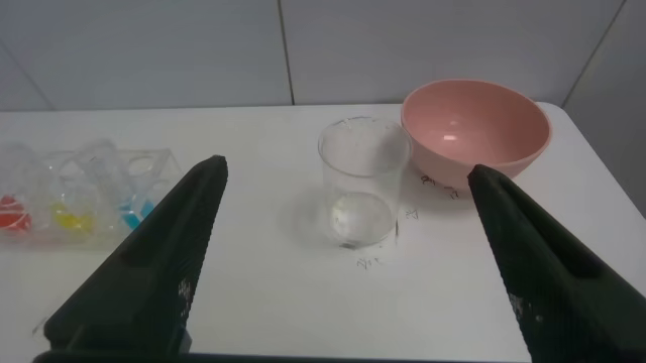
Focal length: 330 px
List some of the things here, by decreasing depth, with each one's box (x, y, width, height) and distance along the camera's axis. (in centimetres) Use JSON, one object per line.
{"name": "pink bowl", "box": [401, 80, 150, 111], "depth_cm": 40.4}
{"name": "clear plastic cup", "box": [318, 117, 94, 130], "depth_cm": 31.2}

